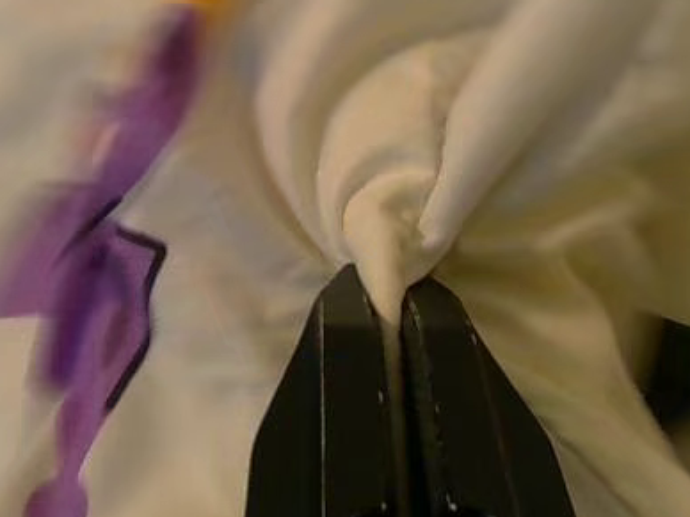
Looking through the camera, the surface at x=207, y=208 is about 119 mm away.
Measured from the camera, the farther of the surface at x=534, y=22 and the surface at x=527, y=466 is the surface at x=534, y=22.
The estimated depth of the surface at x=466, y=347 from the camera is 81 mm.
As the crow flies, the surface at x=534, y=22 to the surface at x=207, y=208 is 59 mm.
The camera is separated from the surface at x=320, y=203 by 104 mm.
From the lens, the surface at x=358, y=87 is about 106 mm away.
